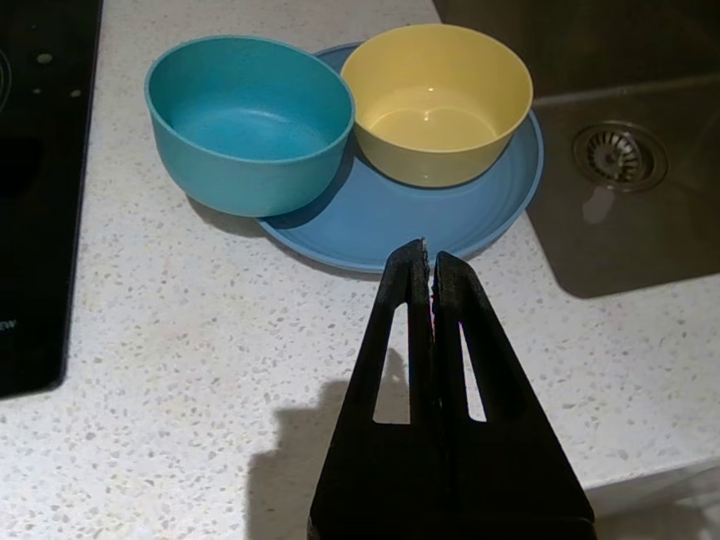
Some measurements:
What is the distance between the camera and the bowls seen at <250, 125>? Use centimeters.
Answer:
36 cm
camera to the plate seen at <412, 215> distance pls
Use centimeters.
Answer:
35 cm
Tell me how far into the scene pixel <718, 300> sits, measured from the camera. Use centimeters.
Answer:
32 cm
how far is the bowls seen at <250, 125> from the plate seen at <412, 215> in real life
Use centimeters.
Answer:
12 cm
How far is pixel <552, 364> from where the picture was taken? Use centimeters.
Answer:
30 cm
